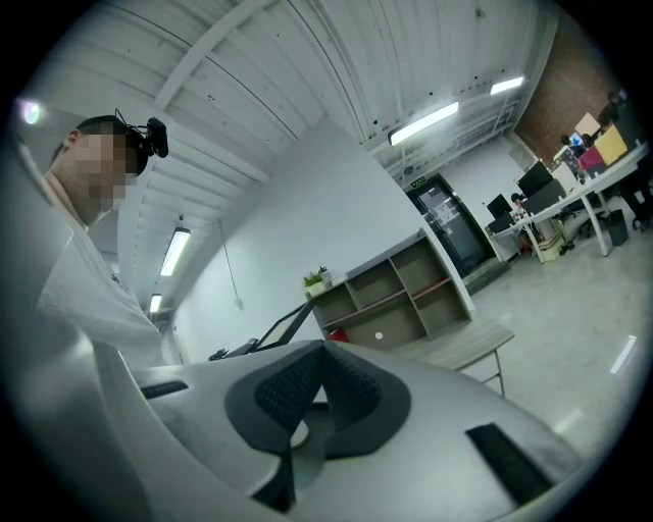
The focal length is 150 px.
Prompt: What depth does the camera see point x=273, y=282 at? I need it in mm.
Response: 1346 millimetres

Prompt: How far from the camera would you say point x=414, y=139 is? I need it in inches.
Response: 77.9 inches

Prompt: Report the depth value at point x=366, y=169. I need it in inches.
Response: 42.1 inches

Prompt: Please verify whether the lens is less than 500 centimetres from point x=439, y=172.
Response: Yes

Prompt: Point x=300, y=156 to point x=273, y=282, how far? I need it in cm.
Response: 126.6 centimetres

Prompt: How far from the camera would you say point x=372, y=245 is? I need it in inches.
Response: 39.9 inches

